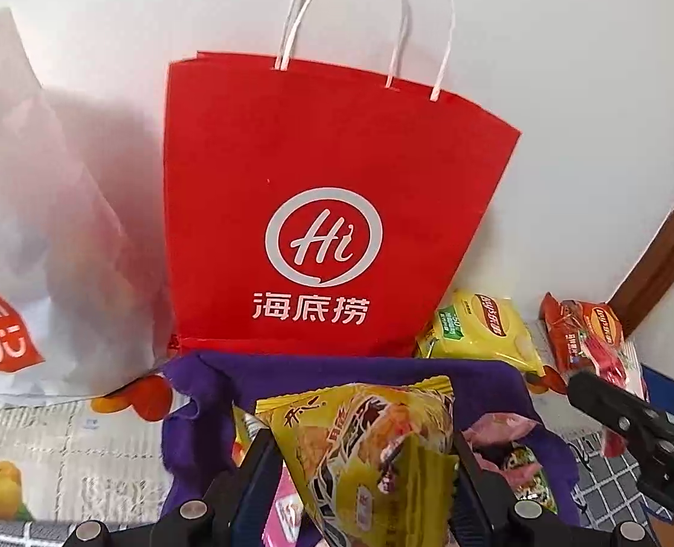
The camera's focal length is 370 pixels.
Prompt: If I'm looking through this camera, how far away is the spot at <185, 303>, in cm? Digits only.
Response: 27.8

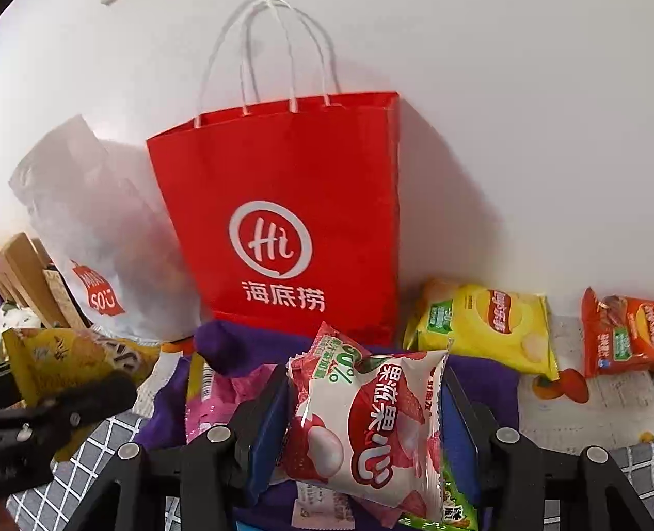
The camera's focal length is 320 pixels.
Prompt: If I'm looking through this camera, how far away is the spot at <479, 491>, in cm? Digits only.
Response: 5.5

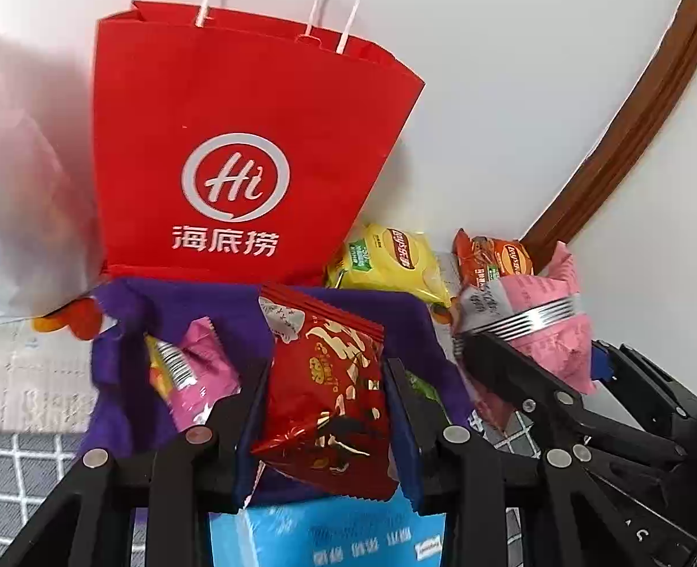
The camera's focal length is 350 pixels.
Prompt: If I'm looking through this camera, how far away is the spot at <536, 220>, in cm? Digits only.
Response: 61.3

